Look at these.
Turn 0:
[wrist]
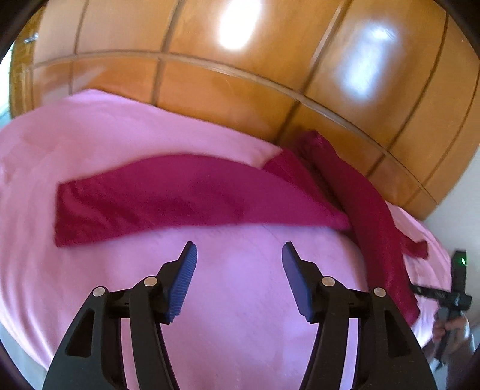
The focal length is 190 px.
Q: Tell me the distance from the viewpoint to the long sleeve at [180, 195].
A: 22.2 cm.
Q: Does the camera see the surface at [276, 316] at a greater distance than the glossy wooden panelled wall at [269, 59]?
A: No.
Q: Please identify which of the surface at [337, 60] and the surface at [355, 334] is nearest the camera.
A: The surface at [355, 334].
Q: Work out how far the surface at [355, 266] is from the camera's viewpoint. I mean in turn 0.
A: 26.3 cm.
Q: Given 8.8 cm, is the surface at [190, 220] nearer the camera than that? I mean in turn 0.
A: No.
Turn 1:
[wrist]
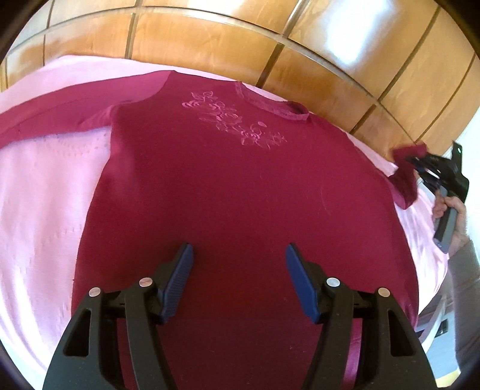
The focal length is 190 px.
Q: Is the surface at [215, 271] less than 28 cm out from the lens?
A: Yes.
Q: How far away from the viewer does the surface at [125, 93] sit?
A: 19.1 cm.
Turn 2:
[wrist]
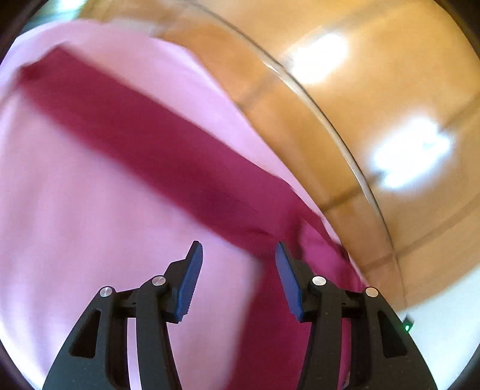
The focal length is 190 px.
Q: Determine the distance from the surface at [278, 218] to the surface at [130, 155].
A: 19.5 cm.
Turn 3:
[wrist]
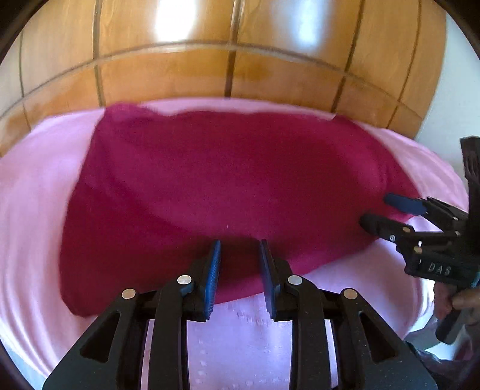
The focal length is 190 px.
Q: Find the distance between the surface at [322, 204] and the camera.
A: 16.6 cm.
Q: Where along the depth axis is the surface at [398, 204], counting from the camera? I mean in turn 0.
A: 63.5 cm.
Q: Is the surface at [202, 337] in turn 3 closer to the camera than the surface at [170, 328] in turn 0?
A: Yes.
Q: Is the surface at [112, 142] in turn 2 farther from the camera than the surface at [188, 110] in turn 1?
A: No.
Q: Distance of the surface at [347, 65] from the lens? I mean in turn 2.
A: 30.1 cm.
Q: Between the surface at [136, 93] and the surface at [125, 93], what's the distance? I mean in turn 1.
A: 1.8 cm.
